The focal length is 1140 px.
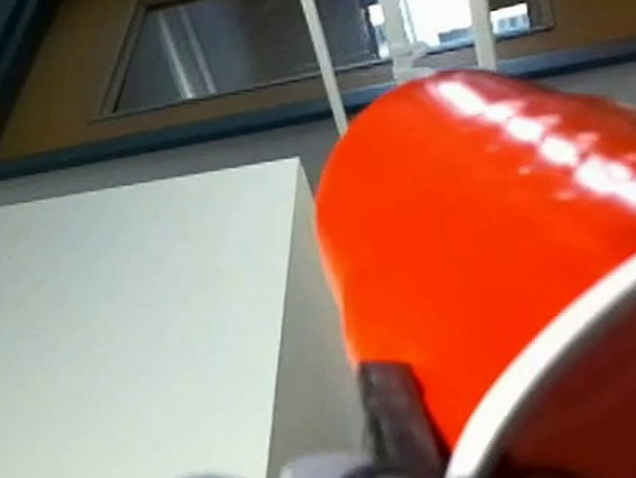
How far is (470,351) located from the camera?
154 millimetres

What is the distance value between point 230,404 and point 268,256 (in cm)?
19.7

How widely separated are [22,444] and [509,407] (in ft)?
3.419

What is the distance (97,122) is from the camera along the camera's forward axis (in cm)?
312.8

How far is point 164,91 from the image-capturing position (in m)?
3.229

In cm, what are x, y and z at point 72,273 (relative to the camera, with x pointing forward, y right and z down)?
(127.3, -27.9, 3.8)

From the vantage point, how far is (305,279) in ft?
4.073

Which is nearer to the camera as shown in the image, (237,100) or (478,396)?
(478,396)

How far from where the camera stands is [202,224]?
127.8cm

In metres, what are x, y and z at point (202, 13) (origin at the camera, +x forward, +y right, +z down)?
(3.512, -0.357, -0.682)

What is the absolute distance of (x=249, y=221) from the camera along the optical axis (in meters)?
1.264

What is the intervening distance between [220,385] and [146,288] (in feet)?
0.576

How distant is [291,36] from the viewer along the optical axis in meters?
3.304

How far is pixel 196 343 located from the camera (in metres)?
1.149

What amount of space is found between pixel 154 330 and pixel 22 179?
1.653 m
